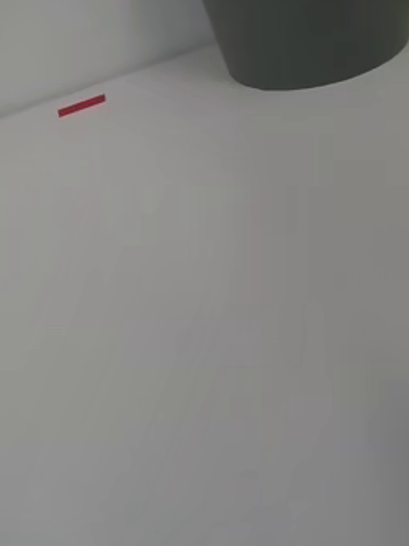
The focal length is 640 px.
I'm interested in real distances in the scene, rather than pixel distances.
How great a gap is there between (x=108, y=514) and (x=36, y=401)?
0.07m

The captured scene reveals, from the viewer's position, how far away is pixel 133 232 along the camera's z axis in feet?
1.28

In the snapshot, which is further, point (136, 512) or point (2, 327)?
point (2, 327)

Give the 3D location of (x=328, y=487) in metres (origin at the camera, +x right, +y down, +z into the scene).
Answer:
(0.043, 0.074, 0.234)

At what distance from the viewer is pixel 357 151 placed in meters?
0.40

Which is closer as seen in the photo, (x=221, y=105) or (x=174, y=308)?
(x=174, y=308)

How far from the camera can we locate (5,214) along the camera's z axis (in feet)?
1.48

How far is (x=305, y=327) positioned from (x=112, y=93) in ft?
1.20

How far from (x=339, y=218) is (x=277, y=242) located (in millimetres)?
37

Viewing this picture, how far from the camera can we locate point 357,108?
43.6 cm

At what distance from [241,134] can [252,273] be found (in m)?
0.15

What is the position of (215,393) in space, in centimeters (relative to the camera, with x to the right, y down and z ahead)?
(0.5, 5.0, 28.0)

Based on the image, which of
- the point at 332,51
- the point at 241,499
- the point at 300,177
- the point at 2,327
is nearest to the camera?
the point at 241,499

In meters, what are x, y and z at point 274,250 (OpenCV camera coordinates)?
(0.037, -0.012, 0.341)

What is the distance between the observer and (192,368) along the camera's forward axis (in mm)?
294

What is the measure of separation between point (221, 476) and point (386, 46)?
360 millimetres

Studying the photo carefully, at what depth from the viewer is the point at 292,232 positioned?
35.0 cm

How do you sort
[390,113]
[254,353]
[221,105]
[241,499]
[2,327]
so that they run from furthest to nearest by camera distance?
[221,105], [390,113], [2,327], [254,353], [241,499]

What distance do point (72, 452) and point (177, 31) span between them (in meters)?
0.44

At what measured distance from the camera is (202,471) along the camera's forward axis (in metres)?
0.25

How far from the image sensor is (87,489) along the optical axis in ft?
0.86

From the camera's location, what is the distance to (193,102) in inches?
20.37
